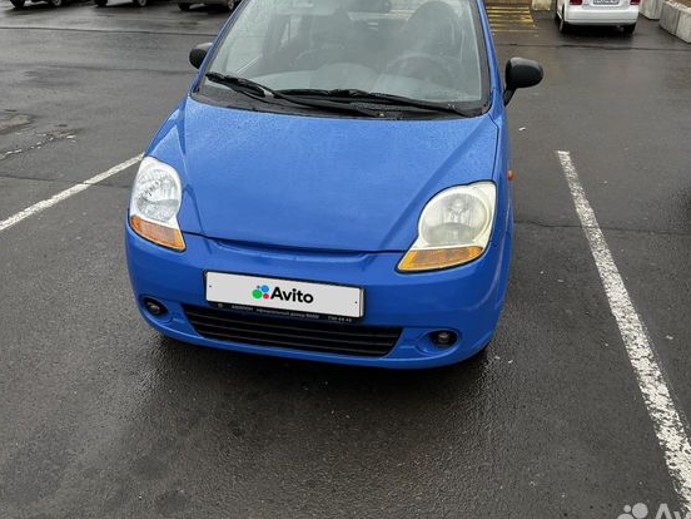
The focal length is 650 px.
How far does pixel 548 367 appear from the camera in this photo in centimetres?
325

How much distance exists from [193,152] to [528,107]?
6731 millimetres

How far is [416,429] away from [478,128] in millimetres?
1487

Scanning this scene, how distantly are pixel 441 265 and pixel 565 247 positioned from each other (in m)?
2.27

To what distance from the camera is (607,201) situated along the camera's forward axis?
546cm

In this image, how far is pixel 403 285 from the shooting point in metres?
2.56

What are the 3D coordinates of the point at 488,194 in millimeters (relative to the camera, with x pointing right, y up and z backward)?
(628, 283, -2837)

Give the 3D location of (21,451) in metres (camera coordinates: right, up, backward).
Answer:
(-1.33, -0.79, -2.70)

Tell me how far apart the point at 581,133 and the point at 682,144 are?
1.07 metres

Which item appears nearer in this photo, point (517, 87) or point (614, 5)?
point (517, 87)

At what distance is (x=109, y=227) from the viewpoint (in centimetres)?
486

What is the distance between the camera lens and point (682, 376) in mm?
3188

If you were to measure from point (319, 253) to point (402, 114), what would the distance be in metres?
1.08

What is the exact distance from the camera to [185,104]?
355cm

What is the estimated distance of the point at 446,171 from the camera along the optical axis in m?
2.89

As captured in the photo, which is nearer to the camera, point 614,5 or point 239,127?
point 239,127

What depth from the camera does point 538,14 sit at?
20002 millimetres

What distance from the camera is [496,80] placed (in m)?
3.72

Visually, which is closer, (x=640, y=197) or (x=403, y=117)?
(x=403, y=117)

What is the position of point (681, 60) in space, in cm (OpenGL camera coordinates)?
(641, 379, -1230)

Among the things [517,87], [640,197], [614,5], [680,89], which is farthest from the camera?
[614,5]

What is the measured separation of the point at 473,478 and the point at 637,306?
183 centimetres

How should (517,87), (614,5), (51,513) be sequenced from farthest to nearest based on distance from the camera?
(614,5) → (517,87) → (51,513)
